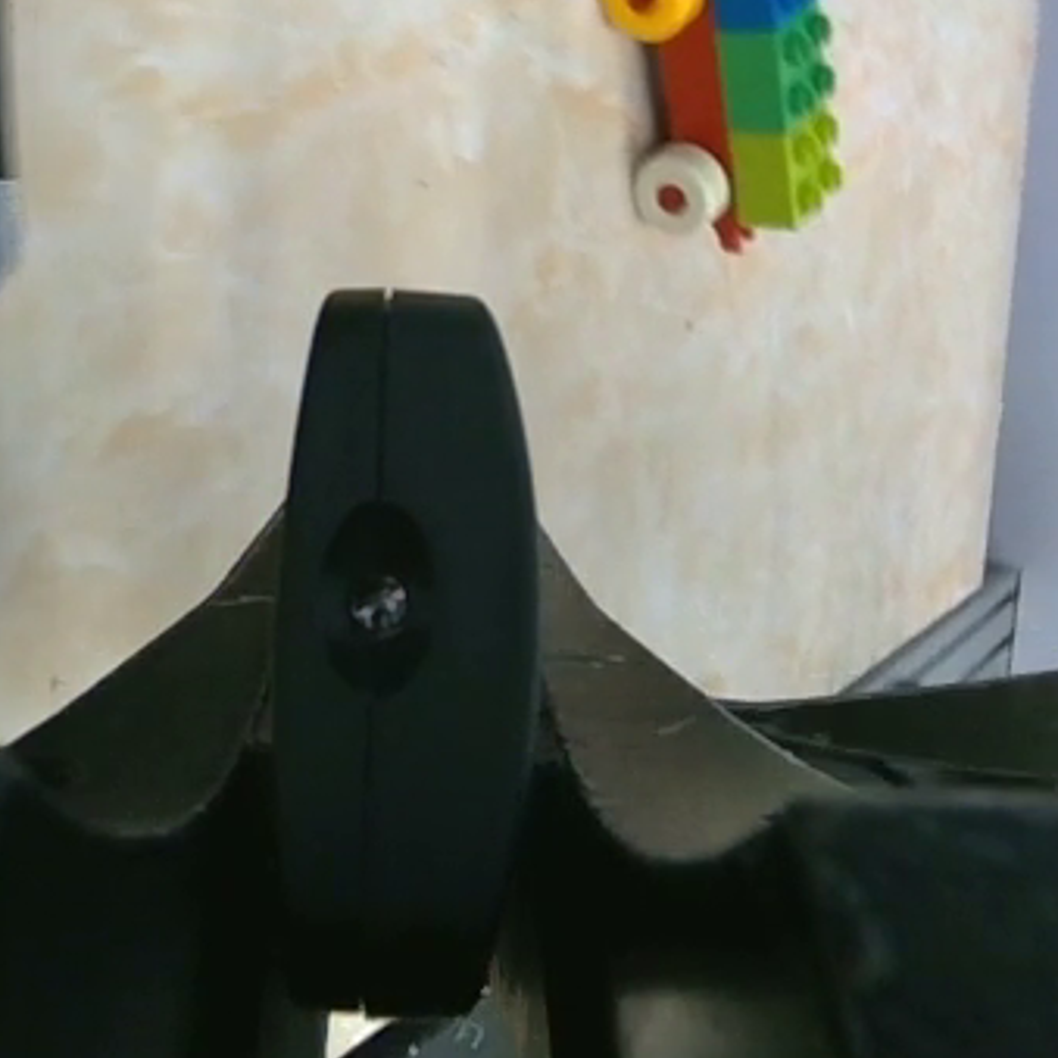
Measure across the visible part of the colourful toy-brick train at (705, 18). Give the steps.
True span ≈ 6.1 cm
Edges: (615, 26), (820, 10)
Span in the image = sqrt((820 - 615)^2 + (26 - 10)^2) = 206 px
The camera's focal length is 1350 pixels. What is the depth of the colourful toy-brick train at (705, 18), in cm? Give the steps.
Depth = focal length * true span / span in the image = 1350 * 6.1 / 206 = 40.0 cm
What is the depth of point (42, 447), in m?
0.258
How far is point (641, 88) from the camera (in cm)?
42.2
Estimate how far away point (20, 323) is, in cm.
25.1
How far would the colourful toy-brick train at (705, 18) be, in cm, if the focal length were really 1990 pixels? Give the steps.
Depth = focal length * true span / span in the image = 1990 * 6.1 / 206 = 58.9 cm
